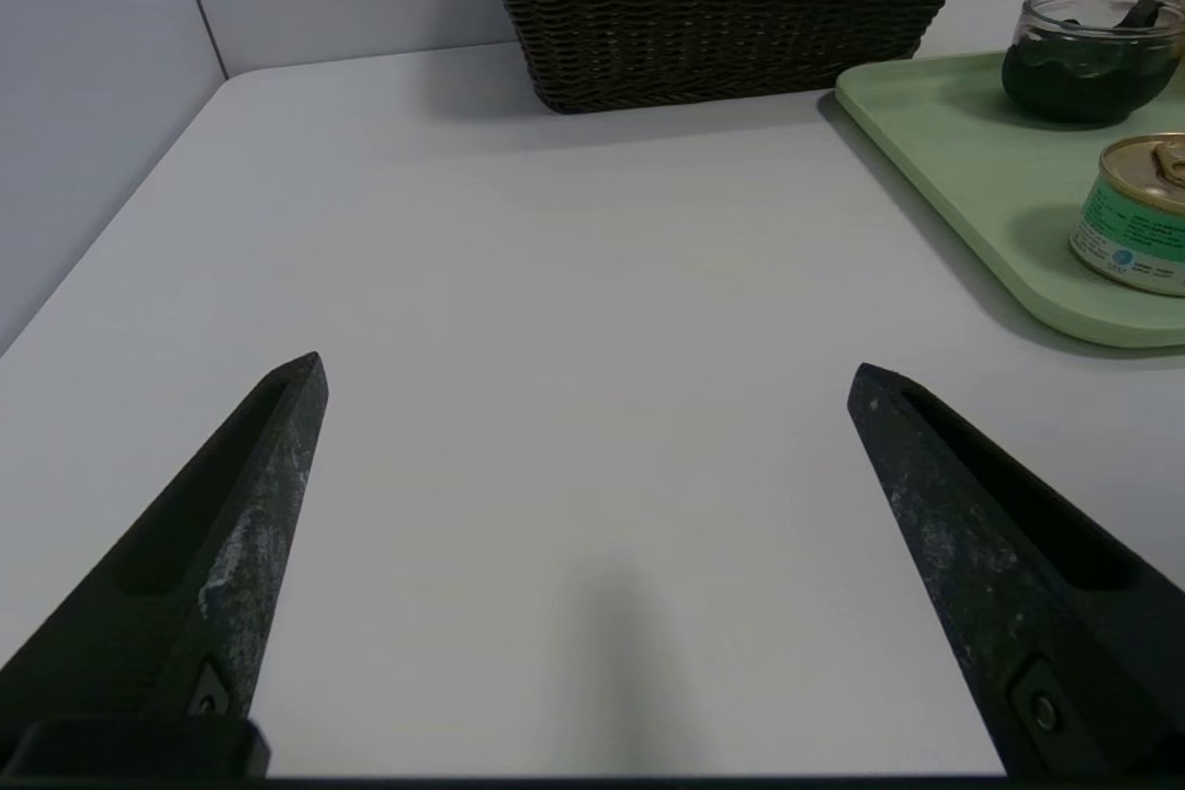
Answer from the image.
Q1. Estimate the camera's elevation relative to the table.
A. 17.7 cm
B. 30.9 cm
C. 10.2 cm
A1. A.

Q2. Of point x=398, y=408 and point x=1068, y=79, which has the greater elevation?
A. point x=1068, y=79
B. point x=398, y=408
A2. A.

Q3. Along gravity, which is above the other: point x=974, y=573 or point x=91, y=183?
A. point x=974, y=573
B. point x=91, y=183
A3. A.

